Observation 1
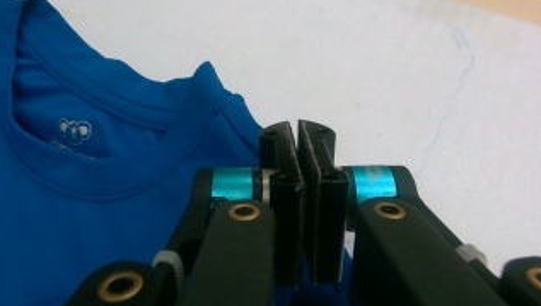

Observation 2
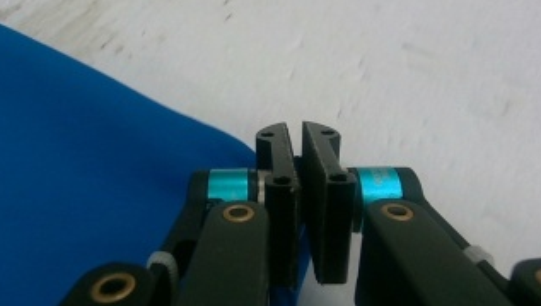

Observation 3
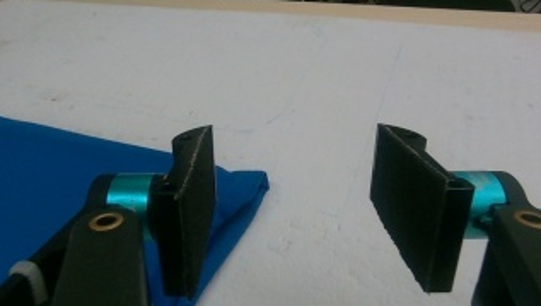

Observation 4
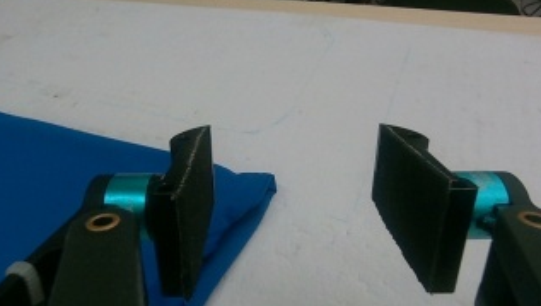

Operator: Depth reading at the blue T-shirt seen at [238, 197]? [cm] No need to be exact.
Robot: 22
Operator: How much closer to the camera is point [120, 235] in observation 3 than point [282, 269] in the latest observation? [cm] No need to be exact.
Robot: 13
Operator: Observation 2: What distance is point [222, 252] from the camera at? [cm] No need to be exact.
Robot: 6
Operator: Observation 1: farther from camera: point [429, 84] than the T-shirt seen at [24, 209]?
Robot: Yep.
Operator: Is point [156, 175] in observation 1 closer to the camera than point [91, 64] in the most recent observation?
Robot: Yep.
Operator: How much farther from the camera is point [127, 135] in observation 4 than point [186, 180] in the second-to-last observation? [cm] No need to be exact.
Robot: 21
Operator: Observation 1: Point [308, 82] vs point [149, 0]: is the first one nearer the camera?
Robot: Yep.
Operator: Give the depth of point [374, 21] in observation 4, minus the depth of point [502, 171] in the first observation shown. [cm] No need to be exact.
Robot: 21
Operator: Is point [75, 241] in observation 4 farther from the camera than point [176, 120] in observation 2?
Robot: Nope.
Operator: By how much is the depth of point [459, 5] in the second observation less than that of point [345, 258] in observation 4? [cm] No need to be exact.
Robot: 4
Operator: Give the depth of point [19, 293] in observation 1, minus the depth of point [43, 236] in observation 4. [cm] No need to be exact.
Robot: -9
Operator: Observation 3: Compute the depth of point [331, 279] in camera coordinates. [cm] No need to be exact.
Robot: 19
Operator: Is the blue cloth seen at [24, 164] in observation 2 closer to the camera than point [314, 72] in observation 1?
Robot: Yep.
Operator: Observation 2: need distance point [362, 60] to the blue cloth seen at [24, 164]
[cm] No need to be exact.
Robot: 14
